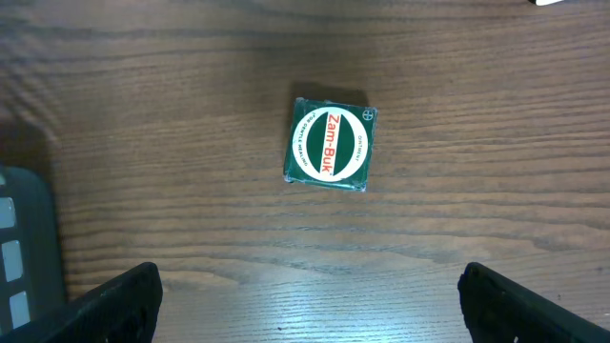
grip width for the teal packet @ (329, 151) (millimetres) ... 61
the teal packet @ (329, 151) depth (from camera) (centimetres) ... 23.0
